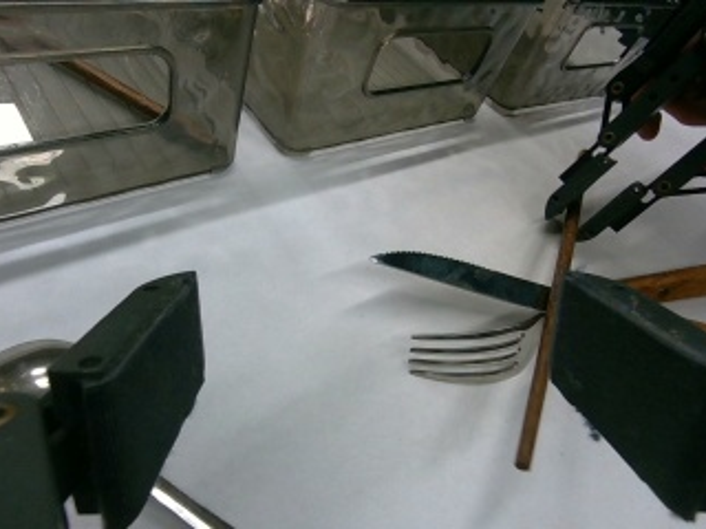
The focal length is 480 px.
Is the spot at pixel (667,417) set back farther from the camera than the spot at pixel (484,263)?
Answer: No.
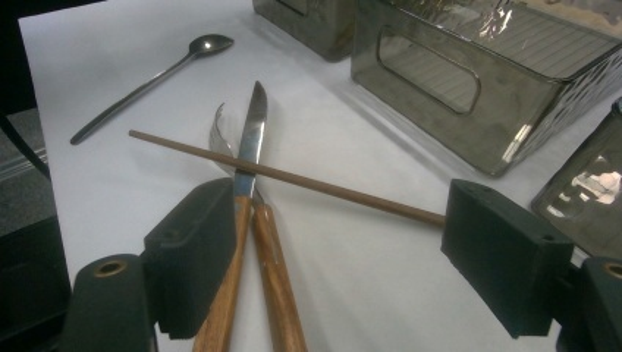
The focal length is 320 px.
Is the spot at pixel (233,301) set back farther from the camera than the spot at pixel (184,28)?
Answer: No.
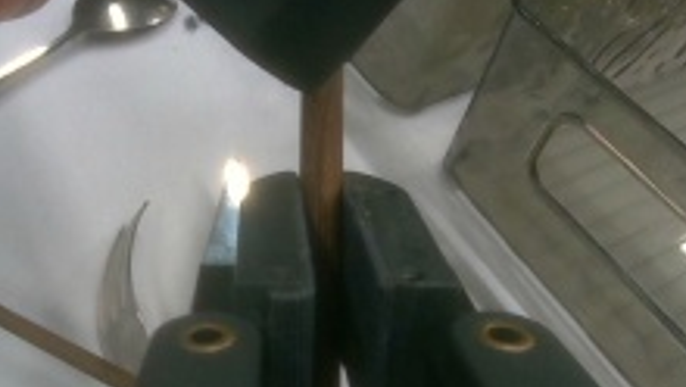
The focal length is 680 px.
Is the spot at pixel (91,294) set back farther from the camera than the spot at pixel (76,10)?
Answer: No.
